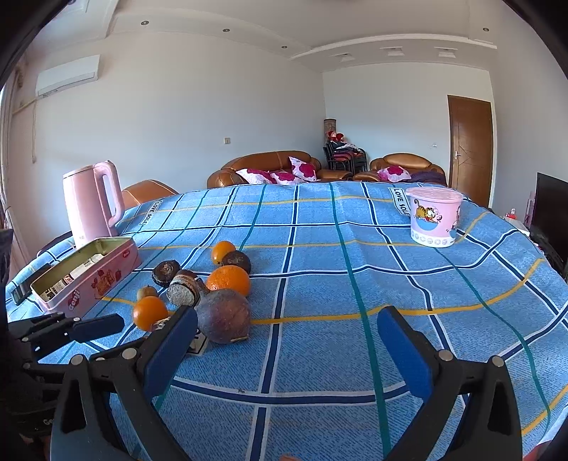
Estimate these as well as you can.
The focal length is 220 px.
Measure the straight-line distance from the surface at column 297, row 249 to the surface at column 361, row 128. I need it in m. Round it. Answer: 4.4 metres
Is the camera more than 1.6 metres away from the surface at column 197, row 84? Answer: Yes
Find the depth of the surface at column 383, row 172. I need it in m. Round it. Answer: 3.1 metres
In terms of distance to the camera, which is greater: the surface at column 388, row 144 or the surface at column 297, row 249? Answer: The surface at column 388, row 144
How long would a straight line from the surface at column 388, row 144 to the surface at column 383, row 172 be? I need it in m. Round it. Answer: 1.0 metres
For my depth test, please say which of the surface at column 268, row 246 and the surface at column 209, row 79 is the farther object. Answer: The surface at column 209, row 79
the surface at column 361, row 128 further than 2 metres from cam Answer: Yes
